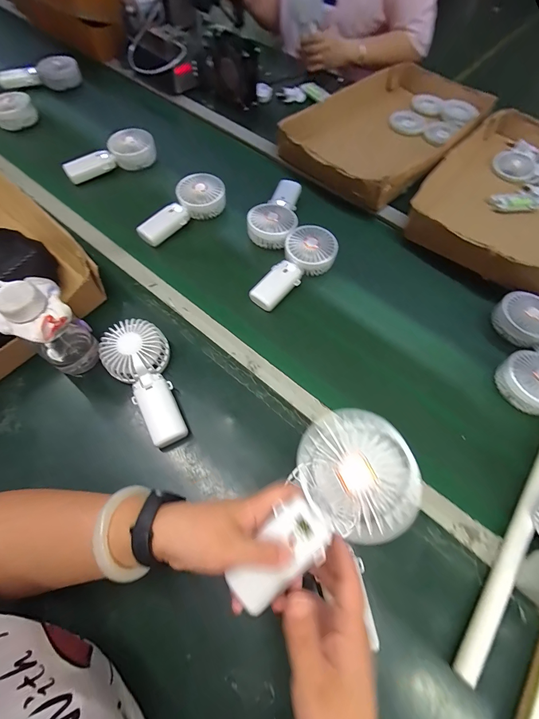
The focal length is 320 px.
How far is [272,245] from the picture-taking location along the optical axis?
586 millimetres

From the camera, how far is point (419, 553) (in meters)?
0.379

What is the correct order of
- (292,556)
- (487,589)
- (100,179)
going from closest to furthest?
(292,556) < (487,589) < (100,179)

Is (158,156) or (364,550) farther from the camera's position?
(158,156)

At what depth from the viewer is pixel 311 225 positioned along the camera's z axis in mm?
574

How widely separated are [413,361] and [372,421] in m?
0.299

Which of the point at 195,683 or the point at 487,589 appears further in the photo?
the point at 487,589

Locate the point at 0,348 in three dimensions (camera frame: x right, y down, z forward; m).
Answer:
(-0.337, -0.013, 0.405)

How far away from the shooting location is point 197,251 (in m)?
0.604

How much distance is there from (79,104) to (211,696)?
1.047 m

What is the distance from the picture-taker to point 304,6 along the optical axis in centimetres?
87.2

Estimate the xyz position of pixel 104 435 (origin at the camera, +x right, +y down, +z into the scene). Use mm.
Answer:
(-223, 102, 435)

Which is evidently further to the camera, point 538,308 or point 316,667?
point 538,308

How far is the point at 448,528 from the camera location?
393 millimetres

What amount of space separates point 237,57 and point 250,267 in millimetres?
536

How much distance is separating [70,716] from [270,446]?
0.274 meters

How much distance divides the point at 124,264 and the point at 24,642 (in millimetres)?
483

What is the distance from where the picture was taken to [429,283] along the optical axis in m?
0.575

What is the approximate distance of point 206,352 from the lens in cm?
47.8

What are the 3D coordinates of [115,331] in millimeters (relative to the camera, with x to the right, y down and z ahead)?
(-210, -38, 442)

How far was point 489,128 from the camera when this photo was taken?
2.485ft

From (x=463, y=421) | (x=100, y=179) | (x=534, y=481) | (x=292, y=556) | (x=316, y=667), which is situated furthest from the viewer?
(x=100, y=179)

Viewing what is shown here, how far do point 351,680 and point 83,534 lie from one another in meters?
0.237
